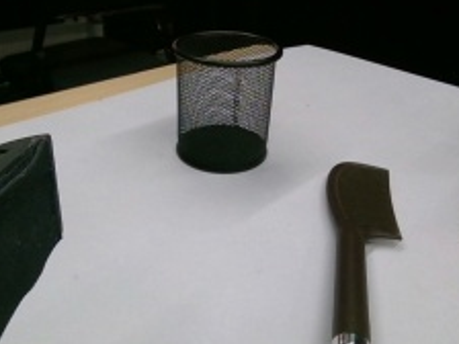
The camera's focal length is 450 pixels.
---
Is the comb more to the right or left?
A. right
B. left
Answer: A
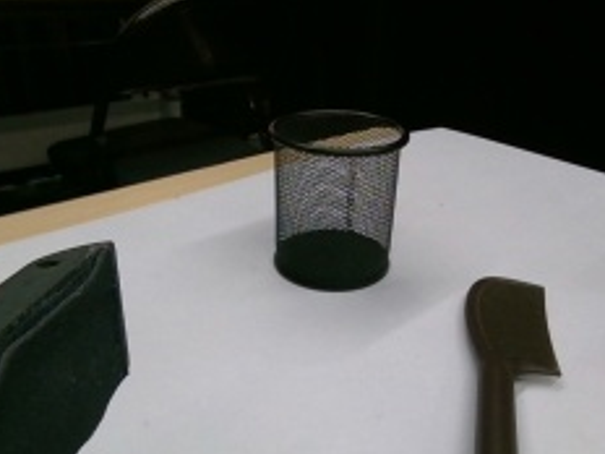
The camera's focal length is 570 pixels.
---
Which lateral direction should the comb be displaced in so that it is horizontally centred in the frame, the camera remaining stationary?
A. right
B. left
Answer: B
